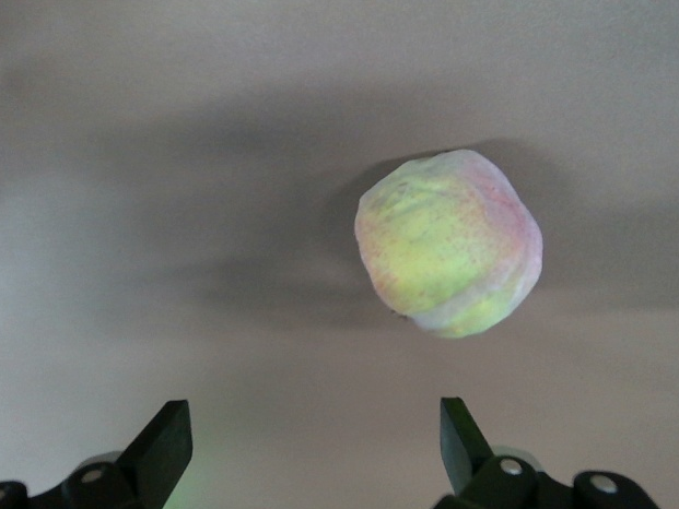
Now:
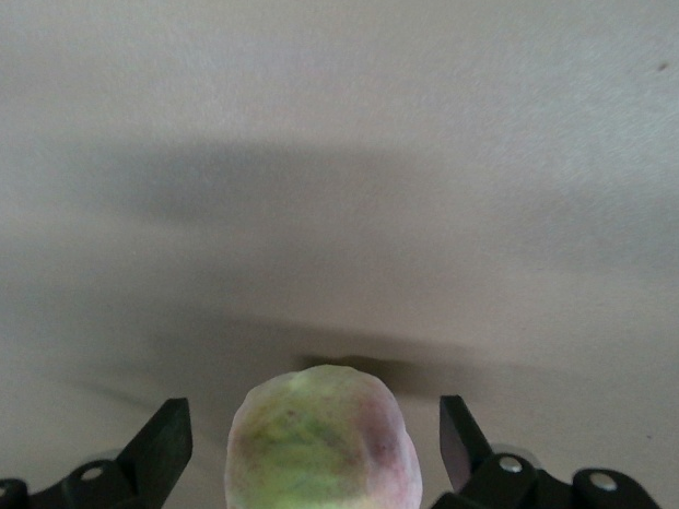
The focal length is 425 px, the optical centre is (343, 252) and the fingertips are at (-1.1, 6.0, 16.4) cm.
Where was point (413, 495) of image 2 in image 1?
[533, 228]
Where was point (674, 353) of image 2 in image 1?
out of view
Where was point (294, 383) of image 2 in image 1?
[398, 168]
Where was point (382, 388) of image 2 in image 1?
[479, 154]
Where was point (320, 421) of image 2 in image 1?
[429, 181]
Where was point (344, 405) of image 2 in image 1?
[448, 166]
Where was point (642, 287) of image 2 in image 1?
out of view
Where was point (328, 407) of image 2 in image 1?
[434, 171]
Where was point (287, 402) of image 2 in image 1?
[396, 181]
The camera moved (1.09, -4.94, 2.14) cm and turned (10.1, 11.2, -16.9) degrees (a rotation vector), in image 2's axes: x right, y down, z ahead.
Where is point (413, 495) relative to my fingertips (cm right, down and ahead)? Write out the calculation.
In image 1: (533, 228)
Lens distortion: small
Corrected for the turn = (533, 228) rotated by (-10.1, -11.2, 16.9) degrees = (431, 343)
Disparity in y = 343 − 495 = -152 px
Pixels from centre = 343 − 252 = 91 px
Depth = (focal length × move down − pixels from centre × move ahead) / disparity = (425 × (-4.94) − 91 × 2.14) / (-152) = (-2099.5 − 194.74) / (-152) = -2294.24 / (-152) = 15.1 cm
Right of the camera = (x − centre x) × depth / focal length = (413 − 343) × 15.1 / 425 = 2.5 cm
Down from the camera = (y − centre y) × depth / focal length = (495 − 252) × 15.1 / 425 = 8.6 cm
Offset = (right, down, depth) − fingertips = (2.5, 8.6, 15.1) − (-1.1, 6.0, 16.4) = (3.6, 2.6, -1.3) cm
Between the fingers? no
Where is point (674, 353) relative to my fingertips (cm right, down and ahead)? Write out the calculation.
In image 1: out of view, so can't triangulate
Depth by eye ≈ 16.7 cm
Right of the camera ≈ 13.2 cm
Down from the camera ≈ 4.0 cm
Offset = (right, down, depth) − fingertips = (13.2, 4.0, 16.7) − (-1.1, 6.0, 16.4) = (14.3, -2.0, 0.3) cm
Between the fingers? no
